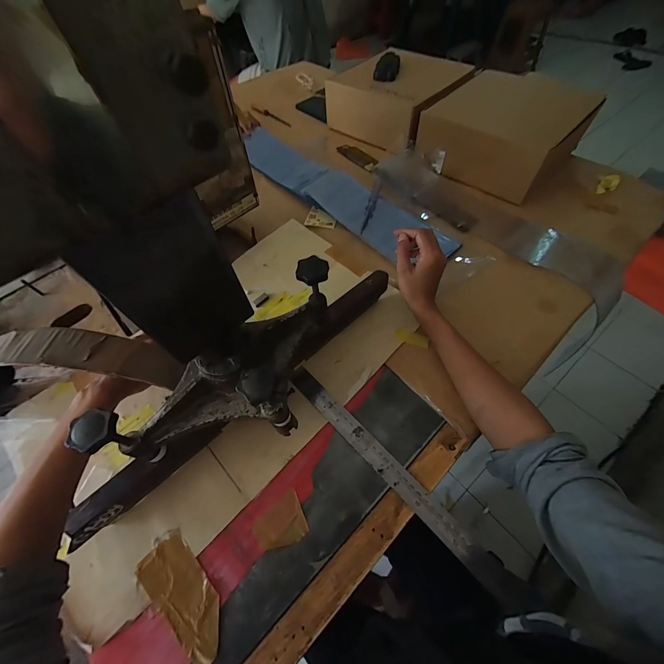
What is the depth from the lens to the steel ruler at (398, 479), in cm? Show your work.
Edges: (291, 375), (529, 612)
Actual size across the view ≈ 40.0 cm
Apparent size = √((529 − 291)² + (612 − 375)²) = 336 px
Focal length ≈ 300 px
Distance = focal length × actual size ÷ apparent size = 300 × 40.0 ÷ 336 = 35.7 cm
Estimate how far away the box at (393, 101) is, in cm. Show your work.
Edges: (326, 80), (470, 79)
Actual size across the view ≈ 35.0 cm
Apparent size = √((470 − 326)² + (80 − 79)²) = 144 px
Distance = focal length × actual size ÷ apparent size = 300 × 35.0 ÷ 144 = 72.9 cm
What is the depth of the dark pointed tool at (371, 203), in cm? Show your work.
Edges: (381, 179), (361, 234)
Actual size across the view ≈ 11.6 cm
Apparent size = √((381 − 361)² + (234 − 179)²) = 59 px
Distance = focal length × actual size ÷ apparent size = 300 × 11.6 ÷ 59 = 59.0 cm
